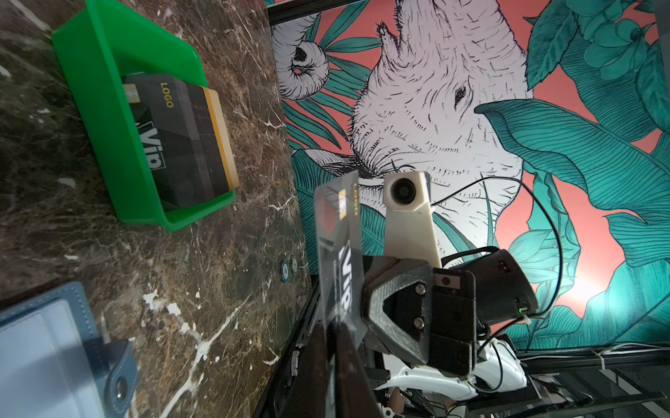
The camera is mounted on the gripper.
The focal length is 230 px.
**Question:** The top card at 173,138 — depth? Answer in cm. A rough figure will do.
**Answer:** 17 centimetres

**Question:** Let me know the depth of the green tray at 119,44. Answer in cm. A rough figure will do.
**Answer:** 16 centimetres

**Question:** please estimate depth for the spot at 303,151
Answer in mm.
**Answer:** 699 millimetres

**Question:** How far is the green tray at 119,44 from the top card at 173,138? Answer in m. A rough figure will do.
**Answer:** 0.07 metres

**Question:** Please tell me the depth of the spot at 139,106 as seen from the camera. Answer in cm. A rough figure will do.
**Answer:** 16 centimetres

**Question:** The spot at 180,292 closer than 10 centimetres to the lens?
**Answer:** No

